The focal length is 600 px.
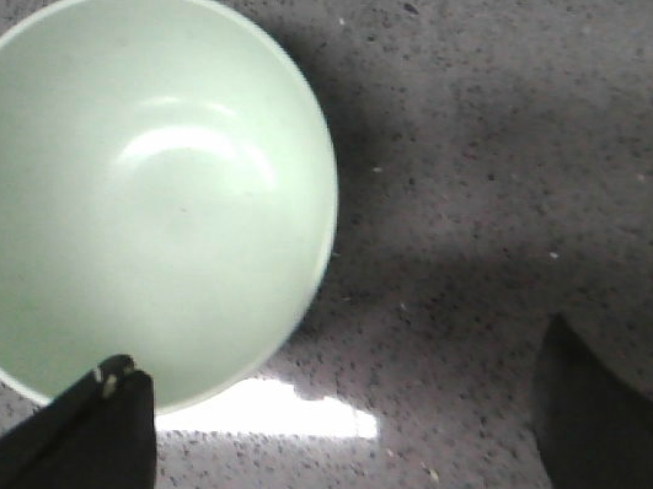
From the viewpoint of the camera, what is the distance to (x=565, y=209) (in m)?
0.230

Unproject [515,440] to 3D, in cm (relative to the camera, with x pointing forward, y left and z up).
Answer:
(22.6, -7.0, -7.2)

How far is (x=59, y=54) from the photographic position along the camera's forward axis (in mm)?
209

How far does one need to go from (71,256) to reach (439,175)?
149 mm

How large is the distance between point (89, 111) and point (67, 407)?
0.549ft

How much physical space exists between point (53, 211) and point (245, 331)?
9.2 cm

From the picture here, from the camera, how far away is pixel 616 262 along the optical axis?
22.7 cm

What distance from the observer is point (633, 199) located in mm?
228

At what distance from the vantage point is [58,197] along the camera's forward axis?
240mm

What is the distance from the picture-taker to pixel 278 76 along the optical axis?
0.637ft

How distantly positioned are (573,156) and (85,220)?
0.194m

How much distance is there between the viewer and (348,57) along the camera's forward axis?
0.245m

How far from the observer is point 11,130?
21.7cm

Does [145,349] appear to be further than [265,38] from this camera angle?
Yes

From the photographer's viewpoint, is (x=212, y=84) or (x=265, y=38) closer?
(x=265, y=38)

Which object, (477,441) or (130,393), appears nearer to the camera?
(130,393)

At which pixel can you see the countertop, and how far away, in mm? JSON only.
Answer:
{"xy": [271, 409], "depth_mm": 238}

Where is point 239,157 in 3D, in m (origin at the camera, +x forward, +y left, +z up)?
(0.244, 0.035, 0.035)
